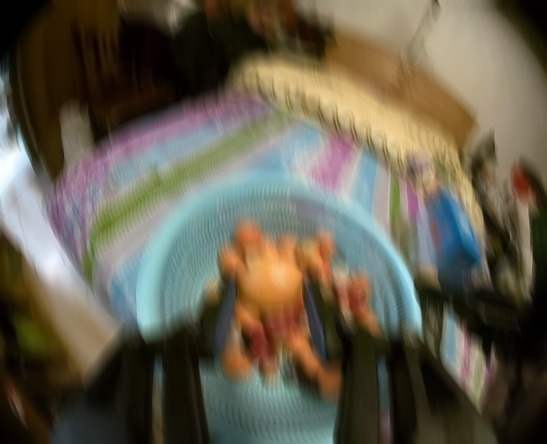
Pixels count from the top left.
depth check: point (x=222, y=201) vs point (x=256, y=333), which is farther Point (x=222, y=201)
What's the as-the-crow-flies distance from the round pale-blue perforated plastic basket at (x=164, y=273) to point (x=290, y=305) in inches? 5.6 in
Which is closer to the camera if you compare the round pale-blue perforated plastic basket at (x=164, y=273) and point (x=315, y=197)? The round pale-blue perforated plastic basket at (x=164, y=273)
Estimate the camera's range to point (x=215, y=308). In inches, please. 3.3 in
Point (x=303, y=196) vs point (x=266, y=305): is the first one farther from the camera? Yes
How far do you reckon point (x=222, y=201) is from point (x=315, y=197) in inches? 5.7 in
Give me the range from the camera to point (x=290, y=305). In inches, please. 4.4 in
